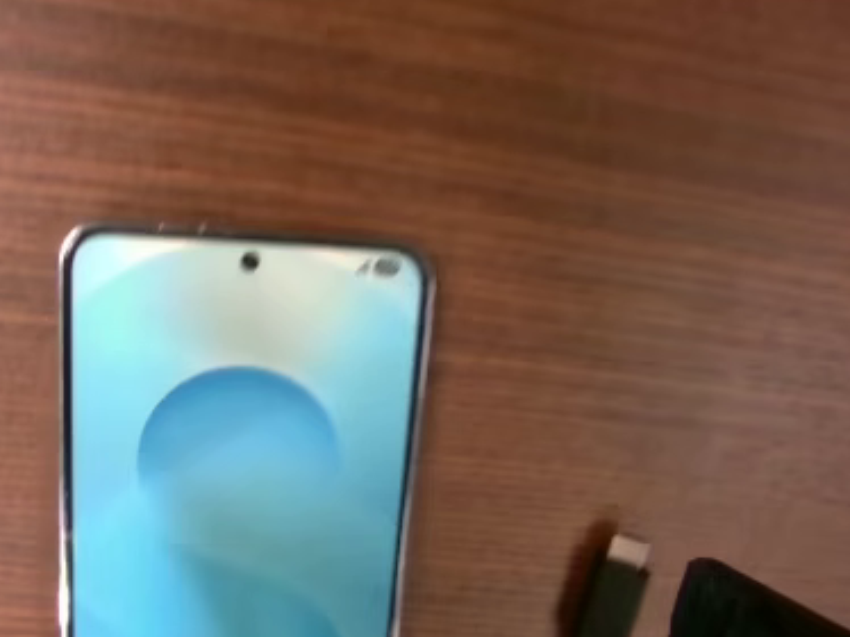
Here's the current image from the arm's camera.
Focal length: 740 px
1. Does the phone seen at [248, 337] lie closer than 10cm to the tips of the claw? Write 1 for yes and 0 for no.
1
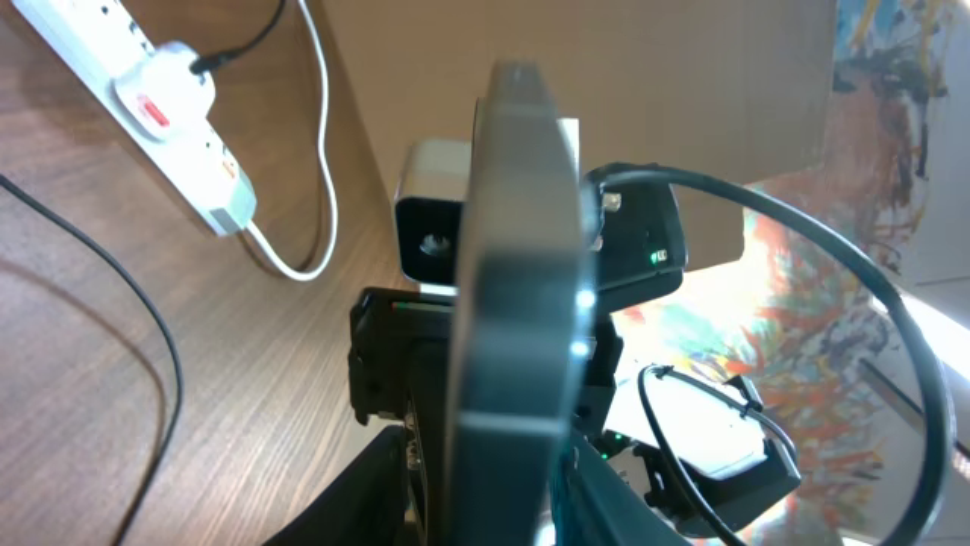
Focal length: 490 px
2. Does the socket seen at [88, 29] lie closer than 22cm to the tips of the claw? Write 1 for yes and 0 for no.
0
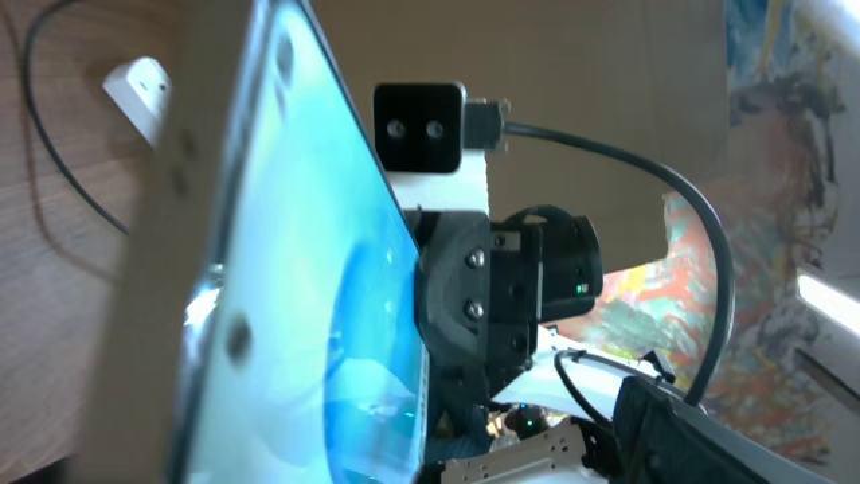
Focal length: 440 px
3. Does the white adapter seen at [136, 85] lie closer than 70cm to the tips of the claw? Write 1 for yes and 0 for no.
1
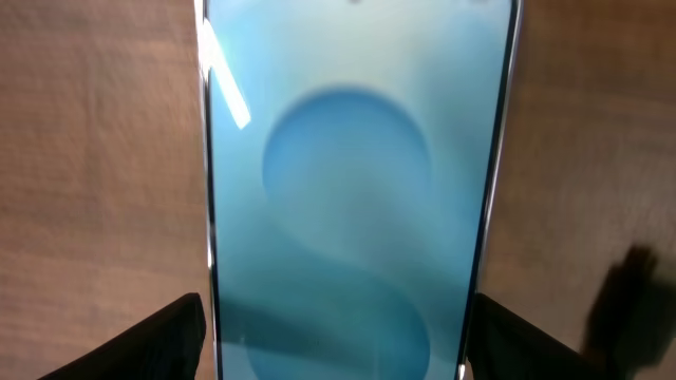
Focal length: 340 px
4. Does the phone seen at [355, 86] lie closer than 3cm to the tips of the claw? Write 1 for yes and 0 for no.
0
